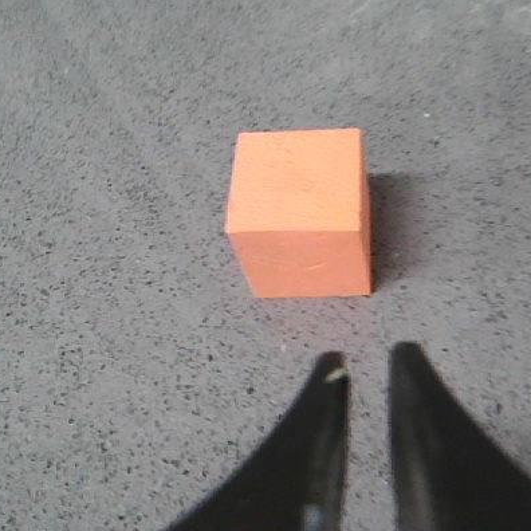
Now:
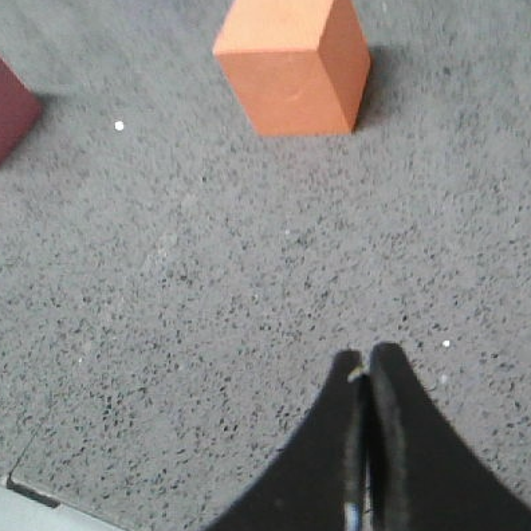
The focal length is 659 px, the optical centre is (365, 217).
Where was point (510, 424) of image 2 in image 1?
out of view
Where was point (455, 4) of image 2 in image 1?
[52, 199]
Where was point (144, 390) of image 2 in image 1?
out of view
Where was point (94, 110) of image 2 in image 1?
out of view
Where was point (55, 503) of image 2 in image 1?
out of view
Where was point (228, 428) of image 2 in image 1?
out of view
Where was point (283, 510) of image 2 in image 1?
on the gripper
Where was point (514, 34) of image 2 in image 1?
[117, 235]
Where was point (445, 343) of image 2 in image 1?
out of view
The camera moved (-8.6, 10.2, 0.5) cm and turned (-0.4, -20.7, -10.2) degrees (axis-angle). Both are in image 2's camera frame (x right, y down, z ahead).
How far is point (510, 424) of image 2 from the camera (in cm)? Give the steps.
Same point in image 1: out of view, so can't triangulate
Depth ≈ 25.5 cm
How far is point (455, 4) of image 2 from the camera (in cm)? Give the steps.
Same point in image 1: (52, 199)
Lens distortion: small
Corrected for the turn = (52, 199) rotated by (0.4, 20.7, 10.2) degrees = (317, 166)
Parallax in y = 166 - 4 = 162 px
Pixels from centre = 166 - 217 = -51 px
Depth = (focal length * move down - pixels from centre * move ahead) / parallax = (659 * 10.2 - (-51) * 0.5) / 162 = (6721.8 - (-25.5)) / 162 = 6747.3 / 162 = 41.6 cm
